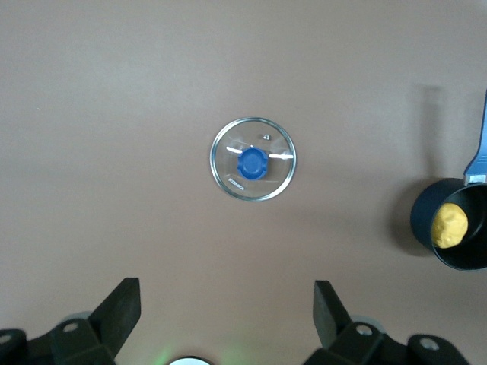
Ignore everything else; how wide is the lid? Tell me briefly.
About 0.173 m.
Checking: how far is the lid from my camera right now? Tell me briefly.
Close to 0.549 m.
